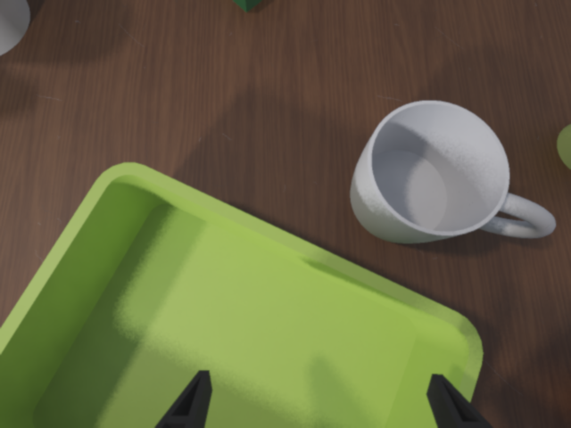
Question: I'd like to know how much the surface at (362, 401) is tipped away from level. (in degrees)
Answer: 0 degrees

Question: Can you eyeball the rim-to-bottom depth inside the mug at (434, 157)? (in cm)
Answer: 5 cm

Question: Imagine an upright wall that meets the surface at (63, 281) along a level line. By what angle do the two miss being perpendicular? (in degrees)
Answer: 90 degrees

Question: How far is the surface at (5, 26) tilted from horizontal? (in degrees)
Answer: 90 degrees

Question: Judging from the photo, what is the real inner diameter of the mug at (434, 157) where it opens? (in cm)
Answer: 7 cm

